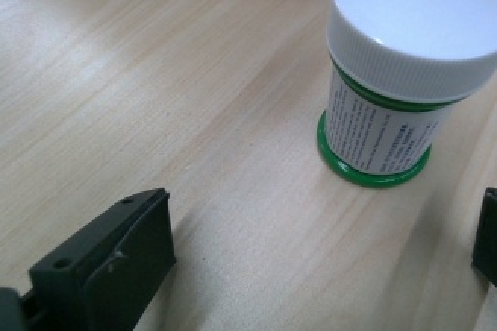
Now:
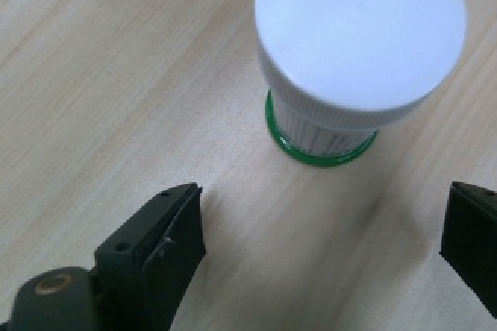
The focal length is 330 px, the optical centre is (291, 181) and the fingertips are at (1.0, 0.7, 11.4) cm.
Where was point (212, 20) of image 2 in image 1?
[266, 69]
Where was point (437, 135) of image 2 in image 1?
[489, 156]
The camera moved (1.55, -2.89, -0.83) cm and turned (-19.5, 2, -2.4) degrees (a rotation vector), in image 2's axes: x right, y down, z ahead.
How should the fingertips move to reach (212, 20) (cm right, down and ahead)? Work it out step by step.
In image 1: (266, 69)
Lens distortion: small
With the camera's turn undone = (266, 69) rotated by (19.5, -2, 2.4) degrees = (256, -81)
Disparity in y = -81 - 20 = -101 px
Pixels from centre = -81 - 181 = -262 px
Depth = (focal length * move down - pixels from centre * move ahead) / disparity = (330 * (-2.89) - (-262) * (-0.83)) / (-101) = (-953.7 - 217.46) / (-101) = -1171.16 / (-101) = 11.6 cm
Right of the camera = (x - centre x) * depth / focal length = (212 - 291) * 11.6 / 330 = -2.8 cm
Down from the camera = (y - centre y) * depth / focal length = (20 - 181) * 11.6 / 330 = -5.7 cm
Offset = (right, down, depth) - fingertips = (-2.8, -5.7, 11.6) - (1.0, 0.7, 11.4) = (-3.8, -6.4, 0.2) cm
Is that point where the fingertips would close? no
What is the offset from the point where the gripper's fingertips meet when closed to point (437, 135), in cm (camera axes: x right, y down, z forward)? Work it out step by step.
In image 1: (489, 156)
Lens distortion: small
With the camera's turn undone = (489, 156) rotated by (19.5, -2, 2.4) degrees = (493, 46)
Disparity in y = 46 - 135 = -89 px
Pixels from centre = 46 - 181 = -135 px
Depth = (focal length * move down - pixels from centre * move ahead) / disparity = (330 * (-2.89) - (-135) * (-0.83)) / (-89) = (-953.7 - 112.05) / (-89) = -1065.75 / (-89) = 12.0 cm
Right of the camera = (x - centre x) * depth / focal length = (437 - 291) * 12.0 / 330 = 5.3 cm
Down from the camera = (y - centre y) * depth / focal length = (135 - 181) * 12.0 / 330 = -1.7 cm
Offset = (right, down, depth) - fingertips = (5.3, -1.7, 12.0) - (1.0, 0.7, 11.4) = (4.3, -2.4, 0.6) cm
Is that point where the fingertips would close? no
